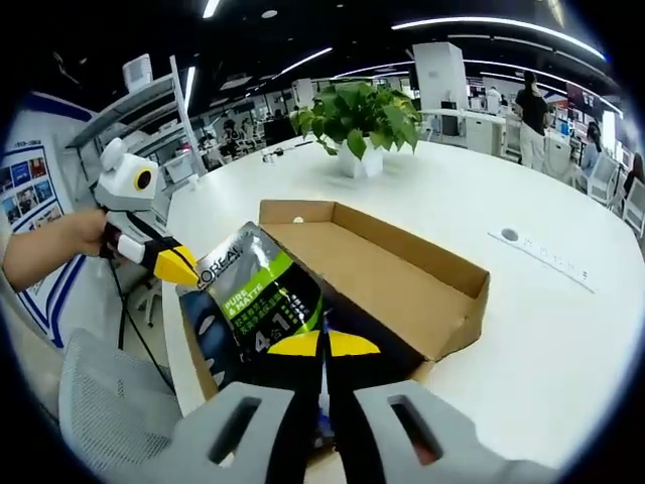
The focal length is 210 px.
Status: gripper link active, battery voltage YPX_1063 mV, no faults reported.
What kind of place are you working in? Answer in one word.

Office

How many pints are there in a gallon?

Eight pints

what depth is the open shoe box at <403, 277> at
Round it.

It's about 24 centimeters away.

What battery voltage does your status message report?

The reported battery voltage is YPX_1063 mV.

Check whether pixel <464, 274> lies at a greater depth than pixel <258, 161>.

No.

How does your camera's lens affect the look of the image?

Wide fisheye distortion, dark corners

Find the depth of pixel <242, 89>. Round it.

The depth is 488 centimeters.

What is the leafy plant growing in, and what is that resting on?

A white pot on the table

